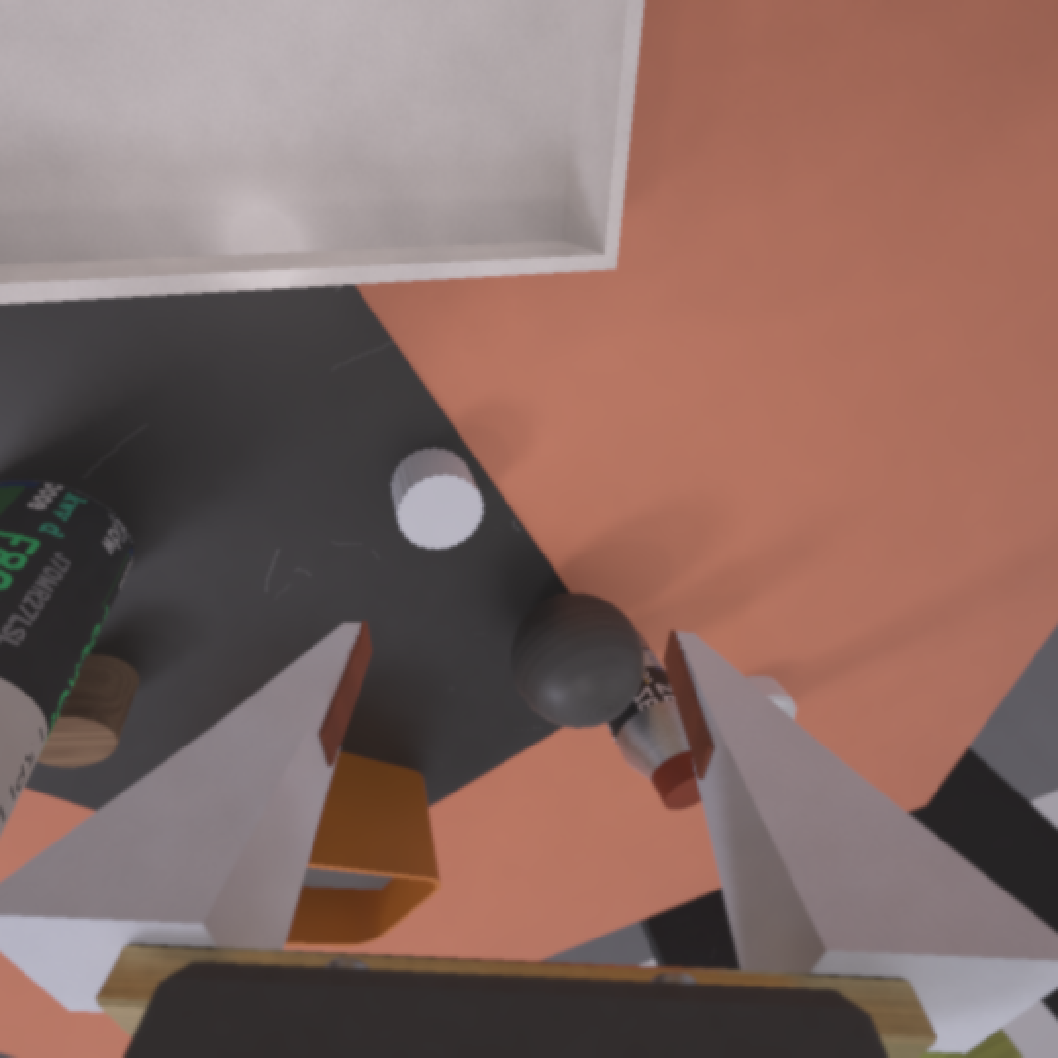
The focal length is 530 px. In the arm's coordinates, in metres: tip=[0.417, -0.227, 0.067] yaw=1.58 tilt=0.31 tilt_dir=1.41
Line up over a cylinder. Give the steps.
Cylinder: at (93, 714)
Where the gripper would land: (436, 438)
Offset right in the picture ≈ -0.148 m
Offset up in the picture ≈ -0.089 m
Picture right, in the arm's axes = (cos(yaw), sin(yaw)) = (cos(1.58), sin(1.58)) = (-0.009, 1.000)
Picture up, in the arm's axes = (-sin(yaw), cos(yaw)) = (-1.000, -0.009)
Move = offset right · picture right + offset up · picture up = -0.148 · (-0.009, 1.000) + (-0.089) · (-1.000, -0.009) = (0.090, -0.147) m
Goal = tip + move = (0.417, -0.227) + (0.090, -0.147) = (0.507, -0.374) m
Distance to move = √(0.090² + (-0.147)²) = 0.172 m
Lined up to begin with (within 0.02 m)? 0.172 ≥ 0.02, so no
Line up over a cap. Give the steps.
Cap: at (435, 498)
Where the gripper would land: (436, 438)
Offset right in the picture ≈ -0.005 m
Offset up in the picture ≈ -0.014 m
Picture right, in the arm's axes = (cos(yaw), sin(yaw)) = (cos(1.58), sin(1.58)) = (-0.009, 1.000)
Picture up, in the arm's axes = (-sin(yaw), cos(yaw)) = (-1.000, -0.009)
Move = offset right · picture right + offset up · picture up = -0.005 · (-0.009, 1.000) + (-0.014) · (-1.000, -0.009) = (0.014, -0.005) m
Goal = tip + move = (0.417, -0.227) + (0.014, -0.005) = (0.431, -0.232) m
Distance to move = √(0.014² + (-0.005)²) = 0.015 m
Lined up to begin with (within 0.02 m)? 0.015 < 0.02, so yes
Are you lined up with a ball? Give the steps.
Ball: at (577, 661)
Where the gripper would land: (436, 438)
Offset right in the picture ≈ 0.049 m
Offset up in the picture ≈ -0.090 m
Picture right, in the arm's axes = (cos(yaw), sin(yaw)) = (cos(1.58), sin(1.58)) = (-0.009, 1.000)
Picture up, in the arm's axes = (-sin(yaw), cos(yaw)) = (-1.000, -0.009)
Move = offset right · picture right + offset up · picture up = 0.049 · (-0.009, 1.000) + (-0.090) · (-1.000, -0.009) = (0.090, 0.050) m
Goal = tip + move = (0.417, -0.227) + (0.090, 0.050) = (0.507, -0.177) m
Distance to move = √(0.090² + 0.050²) = 0.103 m
Lined up (within 0.02 m)? 0.103 ≥ 0.02, so no
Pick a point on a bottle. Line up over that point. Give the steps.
Bottle: at (657, 737)
Where the gripper would land: (436, 438)
Offset right in the picture ≈ 0.091 m
Offset up in the picture ≈ -0.143 m
Picture right, in the arm's axes = (cos(yaw), sin(yaw)) = (cos(1.58), sin(1.58)) = (-0.009, 1.000)
Picture up, in the arm's axes = (-sin(yaw), cos(yaw)) = (-1.000, -0.009)
Move = offset right · picture right + offset up · picture up = 0.091 · (-0.009, 1.000) + (-0.143) · (-1.000, -0.009) = (0.142, 0.092) m
Goal = tip + move = (0.417, -0.227) + (0.142, 0.092) = (0.559, -0.135) m
Distance to move = √(0.142² + 0.092²) = 0.169 m
Lined up to begin with (within 0.02 m)? 0.169 ≥ 0.02, so no
